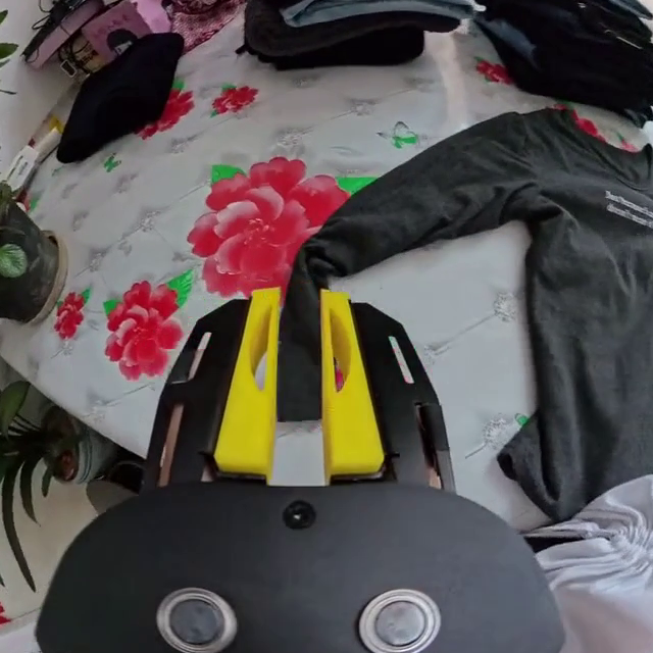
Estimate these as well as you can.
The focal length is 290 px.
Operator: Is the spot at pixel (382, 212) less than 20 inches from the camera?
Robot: yep
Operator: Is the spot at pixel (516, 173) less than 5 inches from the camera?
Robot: nope
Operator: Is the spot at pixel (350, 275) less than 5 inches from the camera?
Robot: nope
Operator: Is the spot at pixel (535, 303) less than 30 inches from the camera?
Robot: yep
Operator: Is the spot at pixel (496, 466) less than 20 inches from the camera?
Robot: yep
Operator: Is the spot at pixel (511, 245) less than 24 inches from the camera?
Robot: yep
